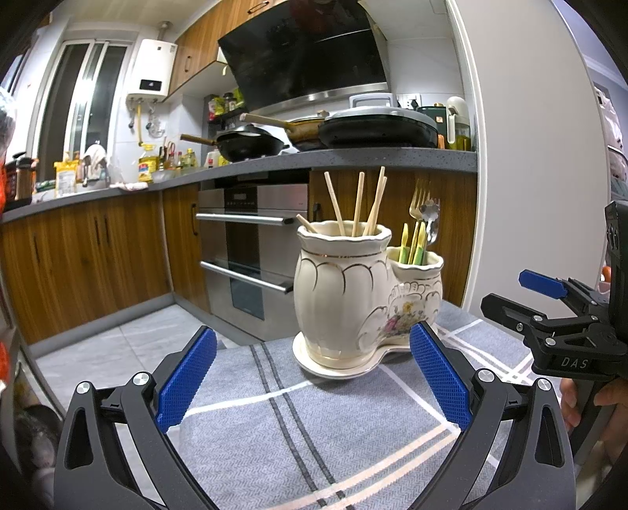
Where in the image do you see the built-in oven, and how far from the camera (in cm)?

[251, 250], 83.2cm

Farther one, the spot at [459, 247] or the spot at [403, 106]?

the spot at [403, 106]

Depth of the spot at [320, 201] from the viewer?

roughly 63.6cm

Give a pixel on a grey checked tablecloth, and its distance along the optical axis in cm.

[314, 424], 17.6cm

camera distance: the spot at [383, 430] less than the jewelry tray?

I don't see any jewelry tray in this image.

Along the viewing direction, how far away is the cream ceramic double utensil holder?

roughly 19.0cm

